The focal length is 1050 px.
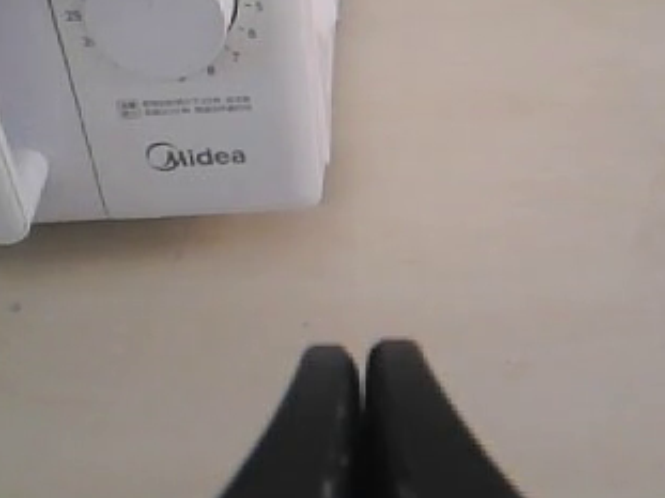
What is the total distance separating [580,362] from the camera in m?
0.34

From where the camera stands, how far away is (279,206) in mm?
390

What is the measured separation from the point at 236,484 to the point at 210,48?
252 millimetres

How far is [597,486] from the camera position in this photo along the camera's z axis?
0.30 m

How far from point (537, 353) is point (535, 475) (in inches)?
1.87

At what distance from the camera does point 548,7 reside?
1.708 feet

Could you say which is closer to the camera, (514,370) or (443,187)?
(514,370)

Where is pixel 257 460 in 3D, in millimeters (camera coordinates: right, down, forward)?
(-6, 18, 92)

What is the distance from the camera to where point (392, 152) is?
0.44m

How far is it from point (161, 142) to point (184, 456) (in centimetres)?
11.0

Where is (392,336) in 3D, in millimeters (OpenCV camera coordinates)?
(20, 29, 355)

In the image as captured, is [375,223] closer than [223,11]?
No

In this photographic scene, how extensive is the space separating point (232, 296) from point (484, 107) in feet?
0.49

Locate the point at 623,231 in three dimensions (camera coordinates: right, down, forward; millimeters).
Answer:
(107, -6, 386)

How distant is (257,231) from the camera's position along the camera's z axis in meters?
0.40

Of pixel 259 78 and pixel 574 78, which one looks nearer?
pixel 259 78

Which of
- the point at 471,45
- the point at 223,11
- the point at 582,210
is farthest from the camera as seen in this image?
the point at 471,45

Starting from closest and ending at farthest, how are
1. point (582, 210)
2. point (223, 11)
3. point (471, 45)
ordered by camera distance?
1. point (223, 11)
2. point (582, 210)
3. point (471, 45)

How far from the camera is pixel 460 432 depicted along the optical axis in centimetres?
9.5

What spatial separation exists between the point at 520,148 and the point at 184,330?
0.16 m

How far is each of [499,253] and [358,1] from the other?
0.692ft

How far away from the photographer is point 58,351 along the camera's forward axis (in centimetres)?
36.4

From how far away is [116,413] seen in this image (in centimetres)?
34.0
